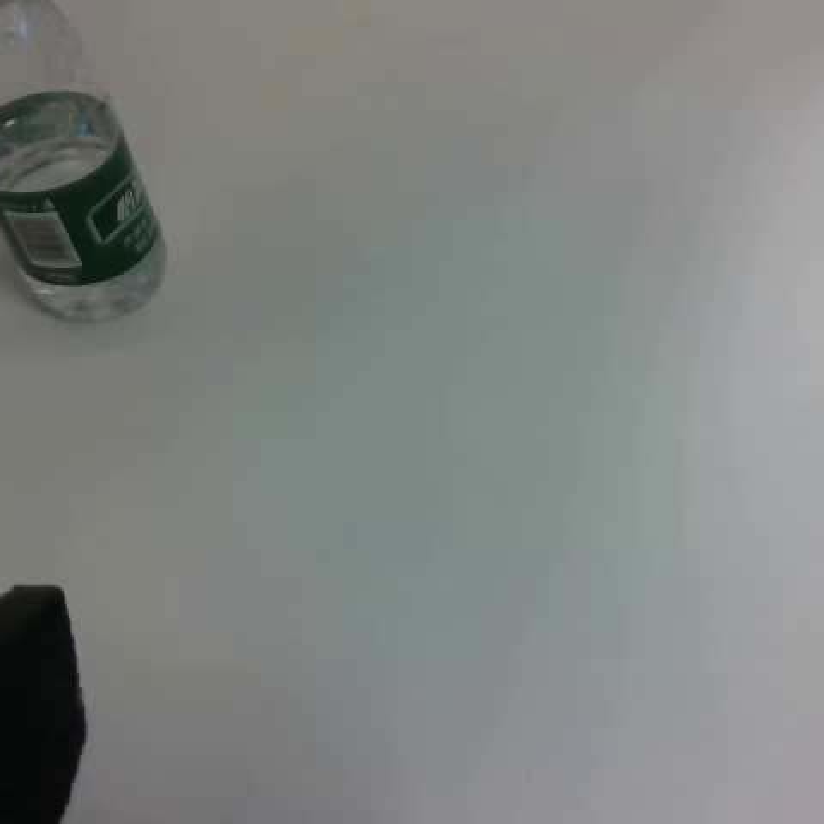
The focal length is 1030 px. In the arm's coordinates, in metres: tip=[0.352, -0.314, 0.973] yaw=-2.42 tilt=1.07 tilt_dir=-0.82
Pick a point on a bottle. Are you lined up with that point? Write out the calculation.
Bottle: at (28, 119)
Where the gripper would land if lowered straight down: below the image
Gap right in the image ≈ -0.157 m
Gap up in the image ≈ 0.263 m
Image right, in the arm's axes = (cos(yaw), sin(yaw)) = (cos(-2.42), sin(-2.42)) = (-0.751, -0.661)
Image up, in the arm's axes = (-sin(yaw), cos(yaw)) = (0.661, -0.751)
Move = gap right × image right + gap up × image up = -0.157 × (-0.751, -0.661) + 0.263 × (0.661, -0.751) = (0.292, -0.094) m
New position = tip + move = (0.352, -0.314) + (0.292, -0.094) = (0.644, -0.408) m
Distance to move = √(0.292² + (-0.094)²) = 0.307 m
Lined up (within 0.02 m)? 0.307 ≥ 0.02, so no
